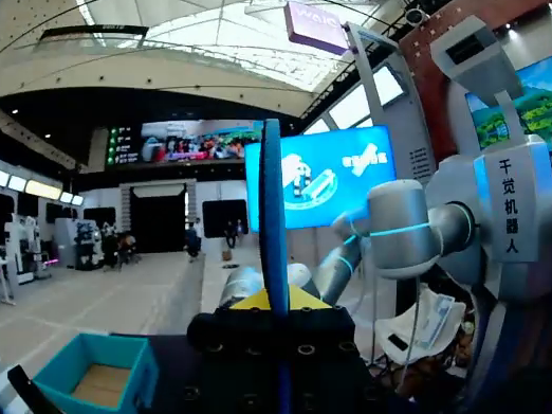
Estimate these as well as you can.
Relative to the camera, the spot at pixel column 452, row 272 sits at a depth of 0.46 m.
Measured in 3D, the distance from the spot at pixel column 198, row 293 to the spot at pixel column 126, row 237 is 4.19 m.
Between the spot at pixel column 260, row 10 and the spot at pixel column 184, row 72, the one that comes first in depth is the spot at pixel column 260, row 10.
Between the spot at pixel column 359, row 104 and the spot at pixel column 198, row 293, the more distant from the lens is the spot at pixel column 198, row 293.
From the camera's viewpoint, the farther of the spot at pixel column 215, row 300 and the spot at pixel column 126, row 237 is the spot at pixel column 126, row 237.
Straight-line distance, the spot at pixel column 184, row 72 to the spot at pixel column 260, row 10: 2.93 m.
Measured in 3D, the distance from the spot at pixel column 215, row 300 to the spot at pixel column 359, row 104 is 3.98 m.
